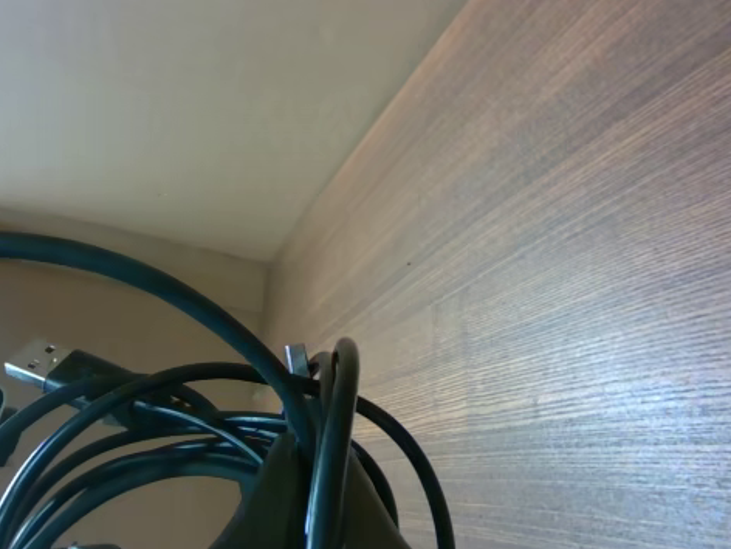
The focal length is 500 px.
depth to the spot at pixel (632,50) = 0.291 meters
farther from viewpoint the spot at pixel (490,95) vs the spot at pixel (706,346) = the spot at pixel (490,95)
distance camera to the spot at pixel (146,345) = 0.875 meters
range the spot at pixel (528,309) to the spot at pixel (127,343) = 0.761 meters
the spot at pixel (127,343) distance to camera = 0.862 meters
